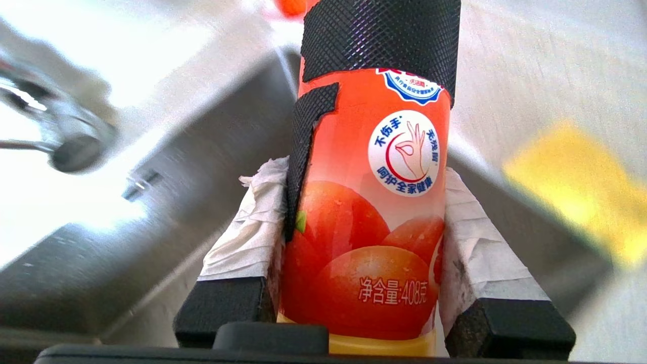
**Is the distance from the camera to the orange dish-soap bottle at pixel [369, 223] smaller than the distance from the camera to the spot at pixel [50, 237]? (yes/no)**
Yes.

